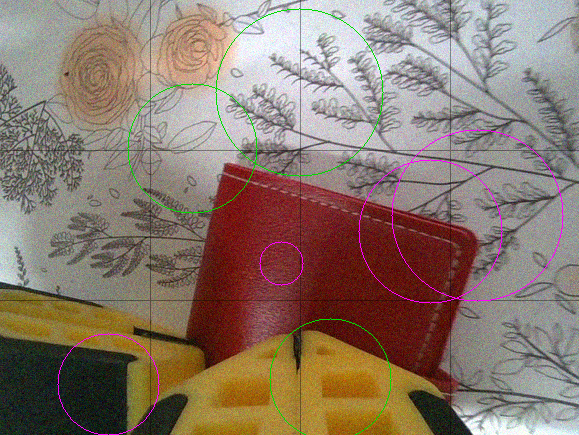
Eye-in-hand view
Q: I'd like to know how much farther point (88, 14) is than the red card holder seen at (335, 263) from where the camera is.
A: ~4.0 centimeters.
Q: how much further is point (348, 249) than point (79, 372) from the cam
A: ~2.7 centimeters.
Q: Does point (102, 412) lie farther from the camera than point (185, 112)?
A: No.
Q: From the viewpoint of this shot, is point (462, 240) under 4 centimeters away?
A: No.
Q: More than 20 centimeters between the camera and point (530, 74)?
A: No.
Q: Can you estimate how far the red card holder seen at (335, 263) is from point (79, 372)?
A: ~6.4 centimeters.
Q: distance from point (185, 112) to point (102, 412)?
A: ~9.5 centimeters.
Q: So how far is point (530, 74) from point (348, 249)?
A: ~6.9 centimeters.
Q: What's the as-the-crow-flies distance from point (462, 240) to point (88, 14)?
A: ~15.8 centimeters.
